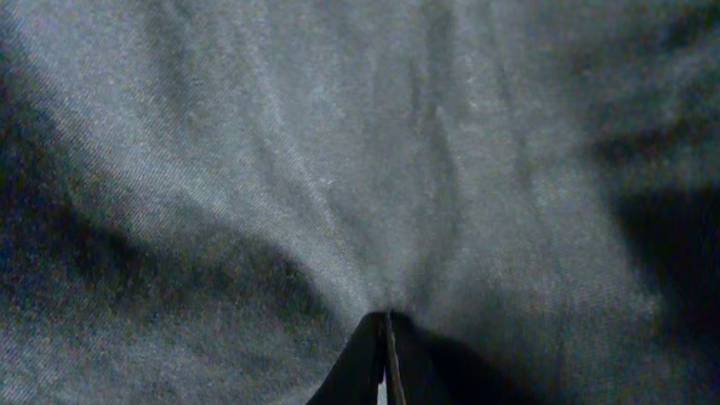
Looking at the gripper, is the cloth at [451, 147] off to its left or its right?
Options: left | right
right
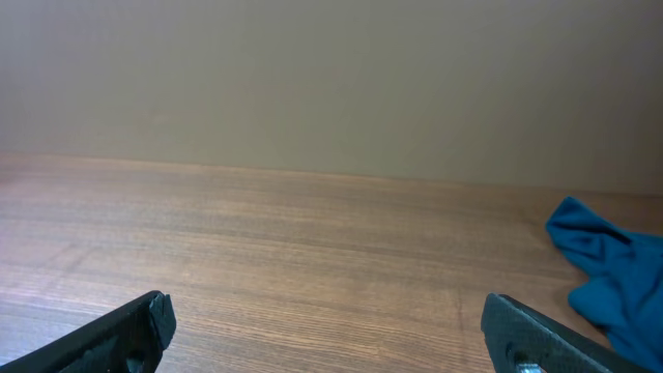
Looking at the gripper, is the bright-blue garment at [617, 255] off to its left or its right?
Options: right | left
right
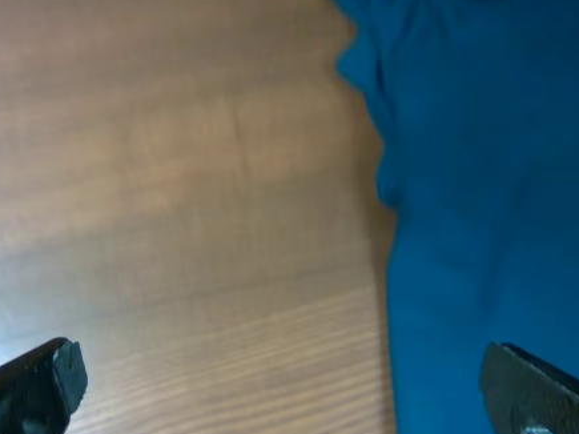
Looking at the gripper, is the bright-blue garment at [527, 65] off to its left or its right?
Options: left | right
right
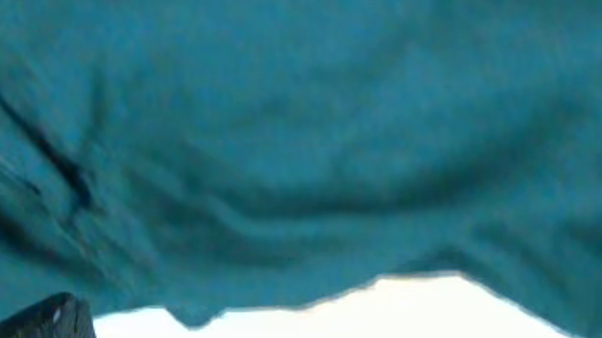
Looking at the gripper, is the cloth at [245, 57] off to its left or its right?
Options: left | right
left
